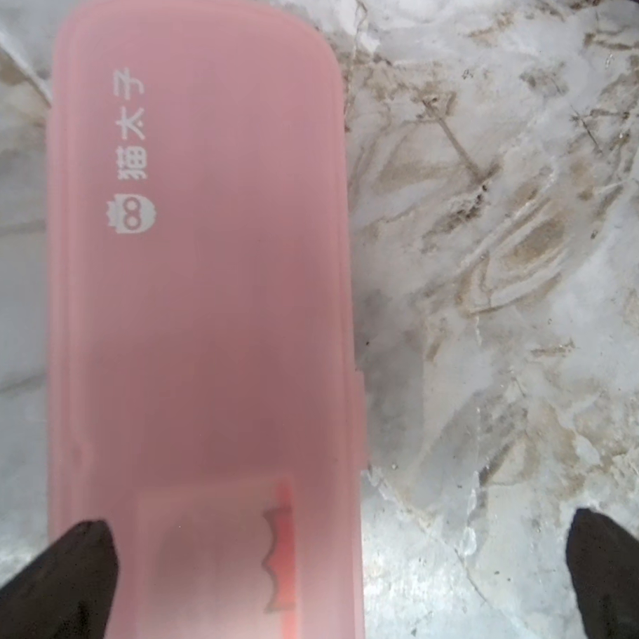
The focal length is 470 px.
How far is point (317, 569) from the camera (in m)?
0.123
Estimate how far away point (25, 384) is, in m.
0.122
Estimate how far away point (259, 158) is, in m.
0.124
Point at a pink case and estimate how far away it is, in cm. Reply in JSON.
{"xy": [207, 386], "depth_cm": 11.7}
